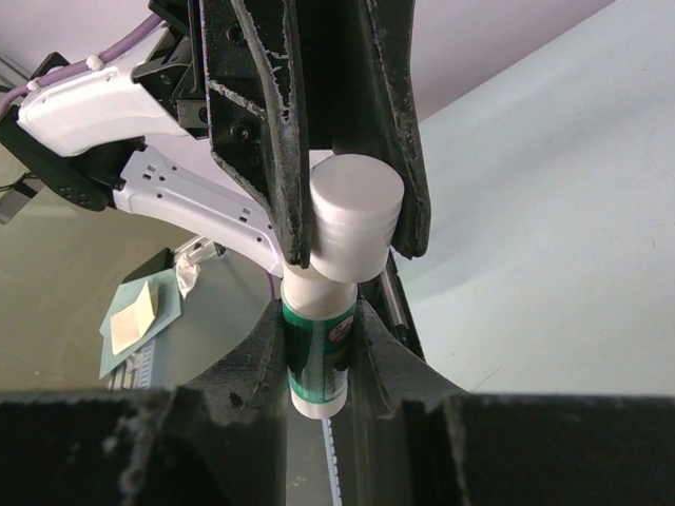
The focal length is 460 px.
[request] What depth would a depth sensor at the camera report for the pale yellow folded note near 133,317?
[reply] 851 millimetres
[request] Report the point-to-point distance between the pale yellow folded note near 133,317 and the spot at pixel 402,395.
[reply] 881 millimetres
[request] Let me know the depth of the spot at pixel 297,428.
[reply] 82 millimetres
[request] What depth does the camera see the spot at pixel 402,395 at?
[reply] 74 millimetres
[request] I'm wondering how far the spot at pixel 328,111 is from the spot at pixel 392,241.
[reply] 52 millimetres
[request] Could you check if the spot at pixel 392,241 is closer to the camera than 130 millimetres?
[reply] yep
